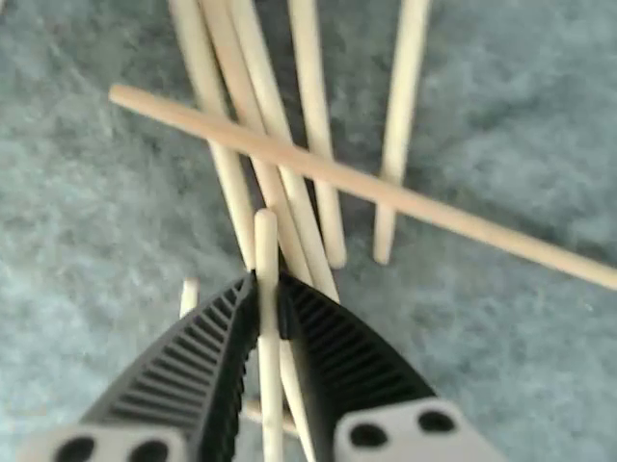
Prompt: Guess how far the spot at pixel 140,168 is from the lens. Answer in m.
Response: Approx. 0.125 m

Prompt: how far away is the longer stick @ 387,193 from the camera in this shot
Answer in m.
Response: Approx. 0.125 m

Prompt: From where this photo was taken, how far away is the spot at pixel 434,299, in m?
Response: Approx. 0.143 m

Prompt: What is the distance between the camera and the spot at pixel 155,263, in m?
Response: Approx. 0.138 m

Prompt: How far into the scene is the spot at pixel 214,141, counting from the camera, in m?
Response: Approx. 0.119 m

